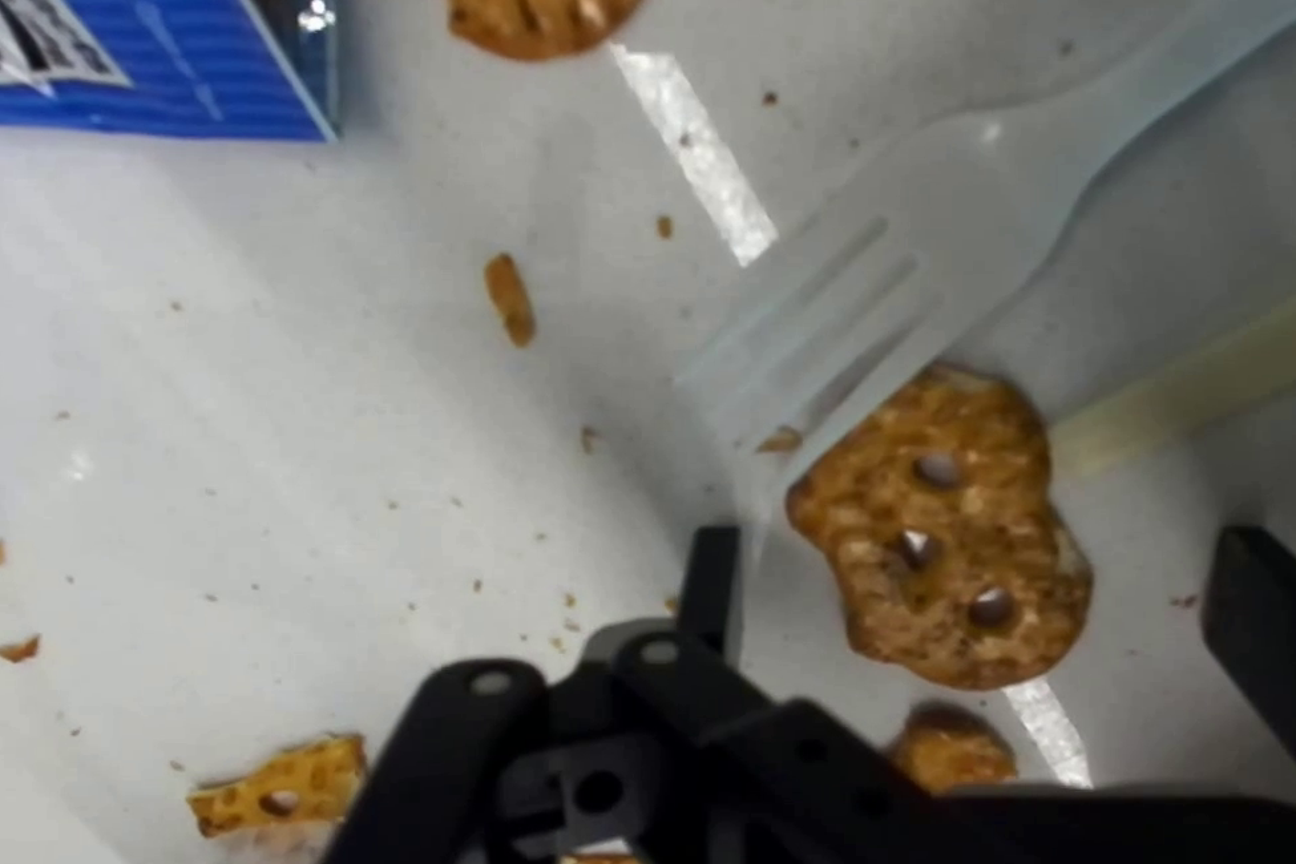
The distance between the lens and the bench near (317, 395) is 0.16 m.
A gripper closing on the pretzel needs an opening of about 0.04 m.
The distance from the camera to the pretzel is 0.16 m.
